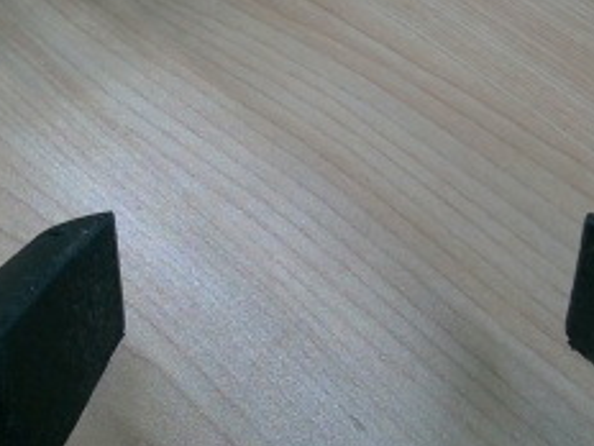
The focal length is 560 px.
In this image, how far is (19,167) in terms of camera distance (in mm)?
136

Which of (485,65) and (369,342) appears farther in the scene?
(485,65)

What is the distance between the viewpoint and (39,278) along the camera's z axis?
0.071 meters

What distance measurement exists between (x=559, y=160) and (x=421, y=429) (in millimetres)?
82

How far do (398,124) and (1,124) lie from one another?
0.105 m

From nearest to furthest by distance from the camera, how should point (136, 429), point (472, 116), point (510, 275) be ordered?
point (136, 429)
point (510, 275)
point (472, 116)

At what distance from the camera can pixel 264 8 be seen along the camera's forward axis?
0.170 m

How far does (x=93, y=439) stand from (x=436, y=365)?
0.071 meters

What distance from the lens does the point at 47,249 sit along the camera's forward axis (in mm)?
78

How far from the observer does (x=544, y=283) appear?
13.2 cm

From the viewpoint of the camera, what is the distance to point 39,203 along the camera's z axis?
0.132 metres

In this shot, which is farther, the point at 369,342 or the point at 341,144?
the point at 341,144

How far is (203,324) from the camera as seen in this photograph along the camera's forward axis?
12.1 centimetres

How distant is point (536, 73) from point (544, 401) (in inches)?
3.80

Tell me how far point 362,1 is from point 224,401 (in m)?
0.128

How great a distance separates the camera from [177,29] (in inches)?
6.41

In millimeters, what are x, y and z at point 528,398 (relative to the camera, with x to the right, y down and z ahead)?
(49, 37, 118)

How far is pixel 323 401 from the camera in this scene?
115 mm

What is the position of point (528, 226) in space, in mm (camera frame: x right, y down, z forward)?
(58, 1, 139)

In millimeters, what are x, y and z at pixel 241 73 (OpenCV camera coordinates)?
(-16, -43, 156)

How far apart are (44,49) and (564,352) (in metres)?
0.155

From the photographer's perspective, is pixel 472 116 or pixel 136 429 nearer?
pixel 136 429

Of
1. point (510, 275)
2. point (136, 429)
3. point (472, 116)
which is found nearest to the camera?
point (136, 429)
